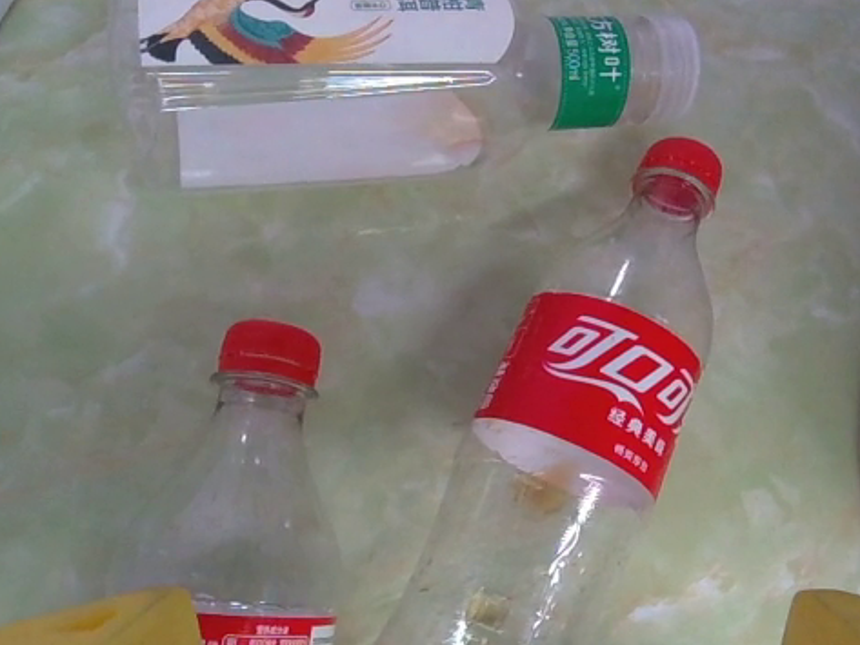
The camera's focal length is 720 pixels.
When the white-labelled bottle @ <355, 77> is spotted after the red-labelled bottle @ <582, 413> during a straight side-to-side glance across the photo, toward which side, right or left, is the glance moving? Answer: left
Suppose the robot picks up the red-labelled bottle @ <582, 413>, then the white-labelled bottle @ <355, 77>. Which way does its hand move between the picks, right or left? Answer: left
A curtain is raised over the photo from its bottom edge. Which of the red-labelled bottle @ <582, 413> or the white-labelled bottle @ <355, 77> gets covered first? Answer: the red-labelled bottle
